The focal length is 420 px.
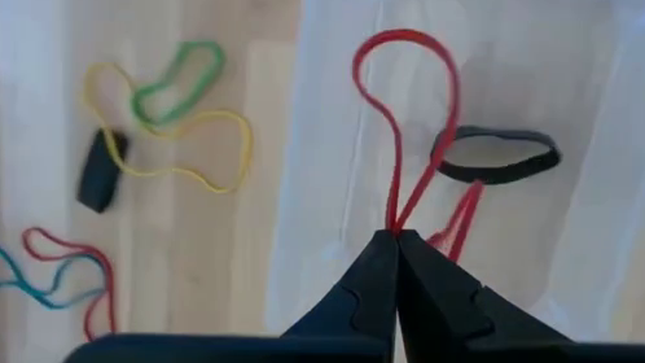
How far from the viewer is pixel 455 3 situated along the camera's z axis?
207 millimetres

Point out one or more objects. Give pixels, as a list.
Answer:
- red rubber band (408, 119)

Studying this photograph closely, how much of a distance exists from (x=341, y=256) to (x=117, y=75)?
0.19 m

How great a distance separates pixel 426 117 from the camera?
22.2 cm

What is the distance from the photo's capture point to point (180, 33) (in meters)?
0.26

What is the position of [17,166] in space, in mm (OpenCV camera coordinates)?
(-233, -12, 332)

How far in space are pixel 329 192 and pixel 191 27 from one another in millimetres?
132

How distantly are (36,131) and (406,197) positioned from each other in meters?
0.28

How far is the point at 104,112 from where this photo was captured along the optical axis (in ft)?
0.97

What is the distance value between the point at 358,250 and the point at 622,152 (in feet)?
0.48

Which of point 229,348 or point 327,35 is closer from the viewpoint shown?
point 229,348

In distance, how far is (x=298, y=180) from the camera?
0.839ft

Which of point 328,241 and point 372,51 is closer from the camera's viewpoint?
point 372,51

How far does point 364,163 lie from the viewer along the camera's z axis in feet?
0.78

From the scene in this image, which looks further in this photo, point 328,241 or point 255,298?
point 255,298

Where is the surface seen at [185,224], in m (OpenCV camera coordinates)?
(-0.092, 0.029, 0.289)

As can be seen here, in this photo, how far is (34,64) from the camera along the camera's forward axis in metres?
0.31

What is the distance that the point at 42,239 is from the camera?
1.108ft
